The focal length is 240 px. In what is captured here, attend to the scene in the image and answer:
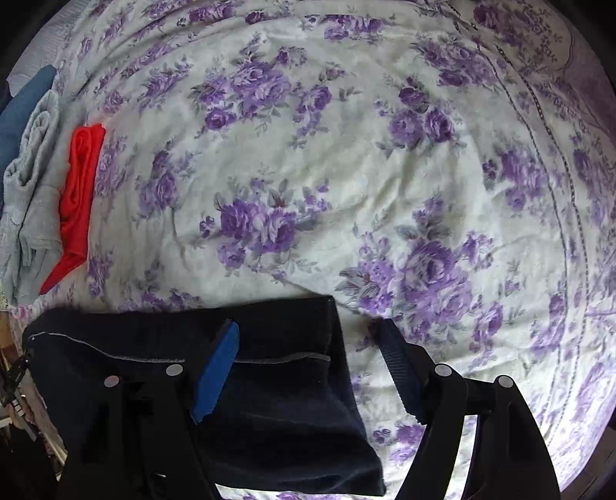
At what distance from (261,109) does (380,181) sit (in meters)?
0.07

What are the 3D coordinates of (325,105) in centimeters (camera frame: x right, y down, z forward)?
(0.8, -7.9, 10.2)

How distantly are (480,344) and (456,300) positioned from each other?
0.03m

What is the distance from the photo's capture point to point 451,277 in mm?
93

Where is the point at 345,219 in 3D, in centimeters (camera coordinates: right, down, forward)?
(1.5, -1.8, 10.1)

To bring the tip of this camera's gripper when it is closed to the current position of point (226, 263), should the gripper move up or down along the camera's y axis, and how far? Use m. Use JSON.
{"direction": "up", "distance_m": 0.036}

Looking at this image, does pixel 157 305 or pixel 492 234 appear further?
pixel 157 305

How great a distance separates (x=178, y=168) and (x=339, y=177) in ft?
0.30

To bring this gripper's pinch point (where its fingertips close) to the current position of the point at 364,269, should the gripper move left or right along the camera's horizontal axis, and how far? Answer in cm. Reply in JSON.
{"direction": "right", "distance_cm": 2.3}

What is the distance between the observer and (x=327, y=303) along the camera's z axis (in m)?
0.10

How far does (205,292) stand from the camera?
0.363 ft

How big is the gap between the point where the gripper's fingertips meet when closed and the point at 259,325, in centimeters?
3.5

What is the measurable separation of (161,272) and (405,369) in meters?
0.13

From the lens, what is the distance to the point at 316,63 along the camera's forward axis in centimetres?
10.0

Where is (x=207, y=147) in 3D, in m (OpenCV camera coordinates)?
(-0.056, -0.062, 0.111)

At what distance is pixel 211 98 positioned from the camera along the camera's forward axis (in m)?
0.11

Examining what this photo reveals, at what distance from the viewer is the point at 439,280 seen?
94 mm

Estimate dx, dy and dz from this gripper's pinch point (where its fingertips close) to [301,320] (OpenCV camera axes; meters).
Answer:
(-0.005, -0.010, -0.027)

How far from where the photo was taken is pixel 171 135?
0.11 metres

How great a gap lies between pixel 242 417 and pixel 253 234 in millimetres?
91

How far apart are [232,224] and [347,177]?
0.06 metres

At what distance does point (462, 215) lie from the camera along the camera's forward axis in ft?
0.30

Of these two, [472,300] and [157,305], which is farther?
[157,305]

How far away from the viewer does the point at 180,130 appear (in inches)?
4.46
